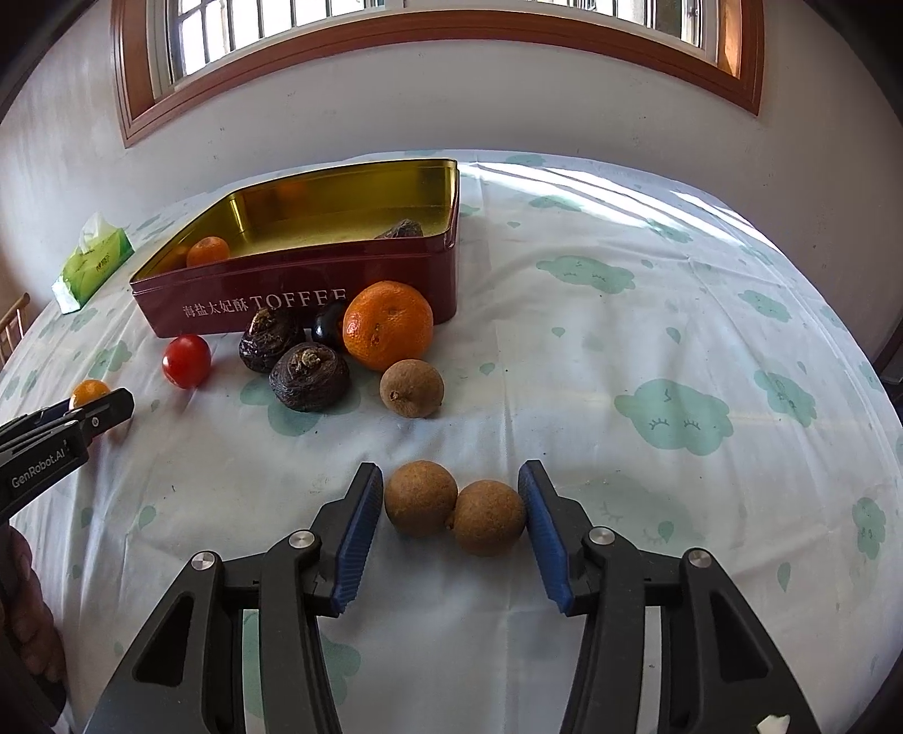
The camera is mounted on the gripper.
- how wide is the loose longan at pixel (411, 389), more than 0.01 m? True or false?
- True
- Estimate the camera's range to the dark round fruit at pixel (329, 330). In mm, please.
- About 160 mm
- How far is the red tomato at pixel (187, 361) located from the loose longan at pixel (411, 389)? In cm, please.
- About 13 cm
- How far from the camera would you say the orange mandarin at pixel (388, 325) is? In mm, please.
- About 143 mm
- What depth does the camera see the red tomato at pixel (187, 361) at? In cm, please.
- About 15 cm
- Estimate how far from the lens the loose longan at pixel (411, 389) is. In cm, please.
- About 13 cm
